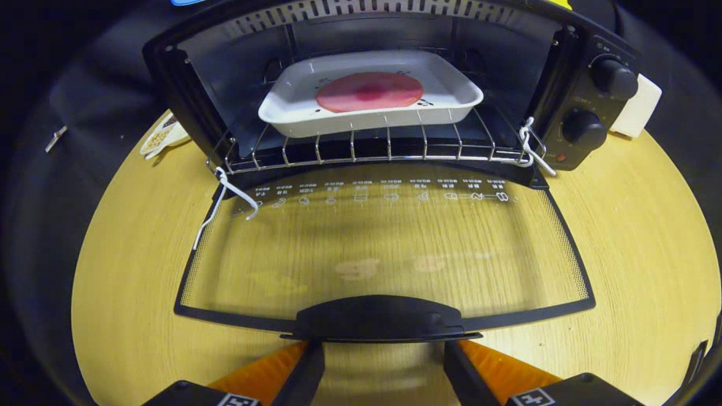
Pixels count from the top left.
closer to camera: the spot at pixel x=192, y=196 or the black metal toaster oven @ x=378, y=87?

Pretty sure it's the black metal toaster oven @ x=378, y=87.

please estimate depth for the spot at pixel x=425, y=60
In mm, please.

Approximately 210 millimeters.

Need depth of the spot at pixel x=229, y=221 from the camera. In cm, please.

Its depth is about 20.8 centimeters.

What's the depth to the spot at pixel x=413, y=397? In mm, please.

111 millimeters from the camera.

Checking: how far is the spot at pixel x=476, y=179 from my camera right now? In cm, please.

21.0 centimeters from the camera.

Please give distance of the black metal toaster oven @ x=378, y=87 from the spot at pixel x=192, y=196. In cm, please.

About 21.5 centimeters, straight-line.

